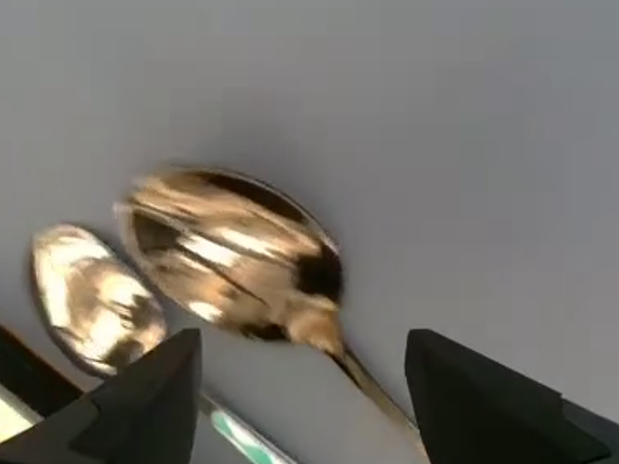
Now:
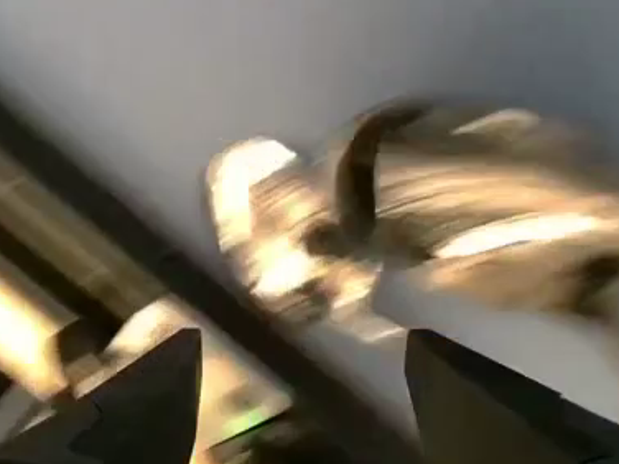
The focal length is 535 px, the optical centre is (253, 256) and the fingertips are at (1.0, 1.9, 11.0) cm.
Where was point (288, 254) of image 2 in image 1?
[114, 324]
